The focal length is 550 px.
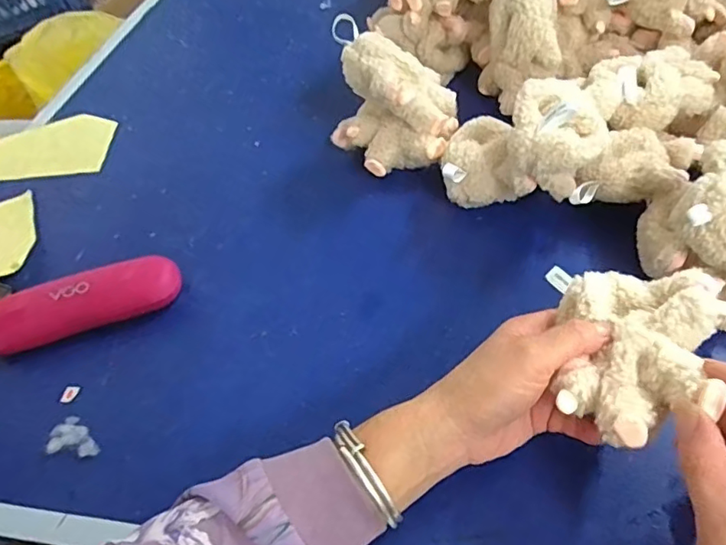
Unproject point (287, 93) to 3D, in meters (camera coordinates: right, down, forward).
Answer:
(-0.085, -0.212, 0.672)

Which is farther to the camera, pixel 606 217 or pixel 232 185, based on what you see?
pixel 232 185

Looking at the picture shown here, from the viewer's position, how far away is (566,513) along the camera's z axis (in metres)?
0.338

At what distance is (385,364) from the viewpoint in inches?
16.58

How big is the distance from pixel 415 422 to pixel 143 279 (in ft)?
0.920

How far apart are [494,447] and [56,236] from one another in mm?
466

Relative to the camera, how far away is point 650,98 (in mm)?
429

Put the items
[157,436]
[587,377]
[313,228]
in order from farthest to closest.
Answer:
[313,228]
[157,436]
[587,377]

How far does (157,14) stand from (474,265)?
633mm

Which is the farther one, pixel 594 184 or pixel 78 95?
pixel 78 95

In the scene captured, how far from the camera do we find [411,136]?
0.524 metres

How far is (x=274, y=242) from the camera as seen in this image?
1.747 feet

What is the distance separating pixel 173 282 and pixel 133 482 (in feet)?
0.529

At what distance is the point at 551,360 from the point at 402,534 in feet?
0.484

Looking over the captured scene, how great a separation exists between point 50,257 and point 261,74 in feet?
1.047

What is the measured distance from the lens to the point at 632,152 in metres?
0.431

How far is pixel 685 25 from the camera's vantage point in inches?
19.12

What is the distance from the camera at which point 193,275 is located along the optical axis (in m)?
0.513

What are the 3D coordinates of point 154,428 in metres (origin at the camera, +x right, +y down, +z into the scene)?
(-0.149, 0.114, 0.429)

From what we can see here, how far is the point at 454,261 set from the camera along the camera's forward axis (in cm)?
47.4

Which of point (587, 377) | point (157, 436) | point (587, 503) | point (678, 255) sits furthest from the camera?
point (157, 436)

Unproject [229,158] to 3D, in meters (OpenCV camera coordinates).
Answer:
(-0.137, -0.121, 0.614)

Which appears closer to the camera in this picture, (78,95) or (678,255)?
(678,255)
